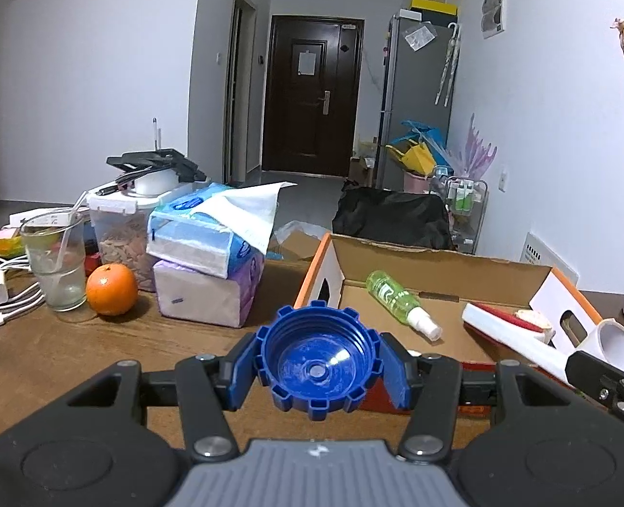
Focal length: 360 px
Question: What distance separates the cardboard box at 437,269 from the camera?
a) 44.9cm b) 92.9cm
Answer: a

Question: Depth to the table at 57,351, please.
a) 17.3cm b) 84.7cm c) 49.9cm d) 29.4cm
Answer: d

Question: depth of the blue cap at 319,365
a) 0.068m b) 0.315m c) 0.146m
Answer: c

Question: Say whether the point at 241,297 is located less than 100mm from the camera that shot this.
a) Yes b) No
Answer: b

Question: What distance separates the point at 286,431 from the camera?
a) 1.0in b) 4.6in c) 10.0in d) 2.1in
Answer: c

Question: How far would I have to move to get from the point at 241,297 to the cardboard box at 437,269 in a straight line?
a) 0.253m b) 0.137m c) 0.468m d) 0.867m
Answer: a

